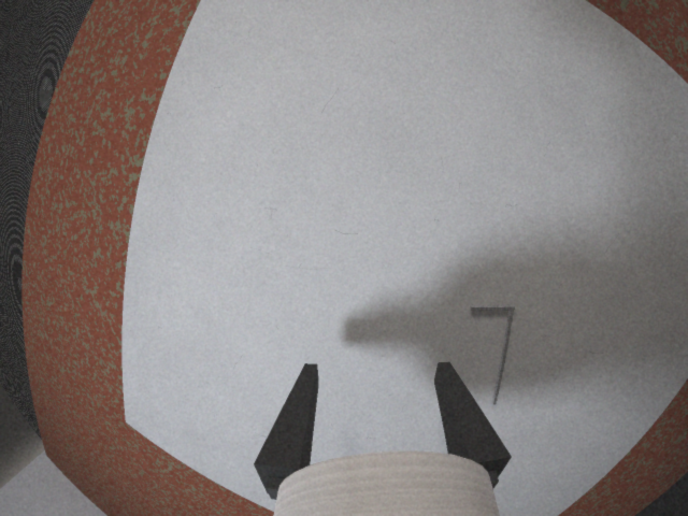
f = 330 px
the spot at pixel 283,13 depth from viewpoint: 14.4cm
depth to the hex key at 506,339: 16.4cm
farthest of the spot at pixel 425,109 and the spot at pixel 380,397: the spot at pixel 380,397
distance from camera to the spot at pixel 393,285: 17.2cm
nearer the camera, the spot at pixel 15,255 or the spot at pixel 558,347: the spot at pixel 558,347
